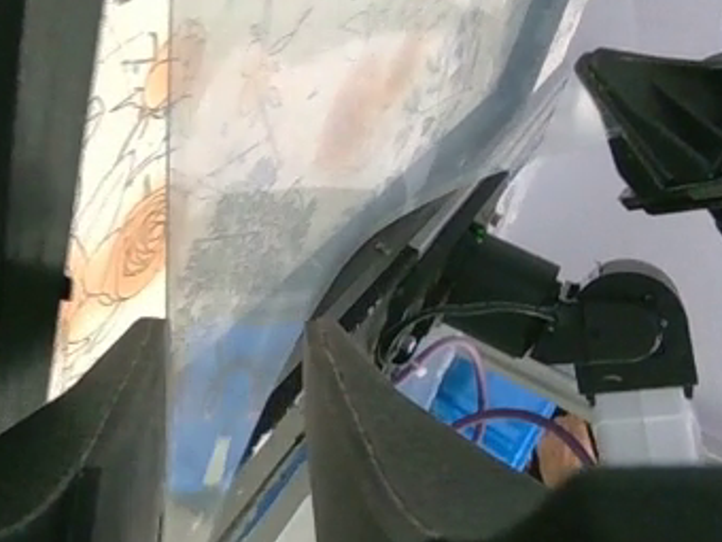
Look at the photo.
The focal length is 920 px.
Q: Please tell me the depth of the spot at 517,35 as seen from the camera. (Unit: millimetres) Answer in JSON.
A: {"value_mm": 489}
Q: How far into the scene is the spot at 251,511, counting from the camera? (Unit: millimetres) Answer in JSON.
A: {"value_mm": 388}
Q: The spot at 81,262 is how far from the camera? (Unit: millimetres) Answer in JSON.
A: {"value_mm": 161}
